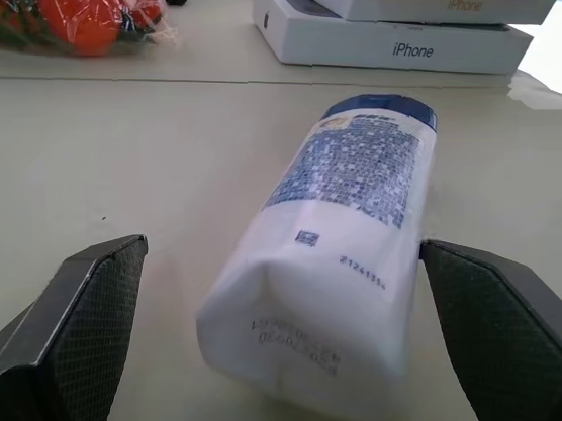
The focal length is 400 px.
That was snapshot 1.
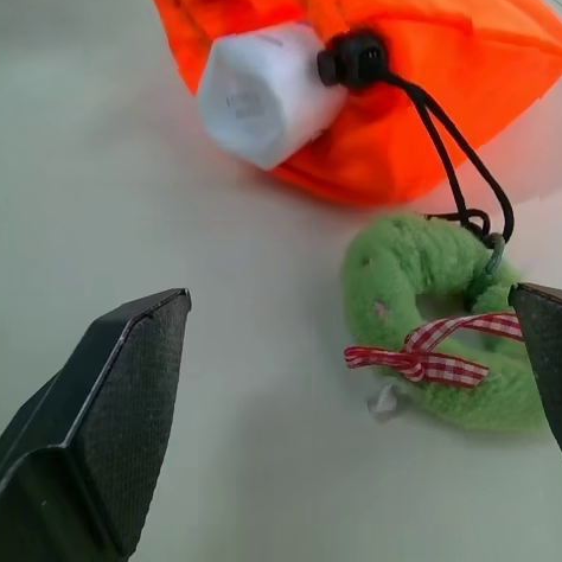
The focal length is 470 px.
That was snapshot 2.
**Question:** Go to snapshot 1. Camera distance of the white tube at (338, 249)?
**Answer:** 0.080m

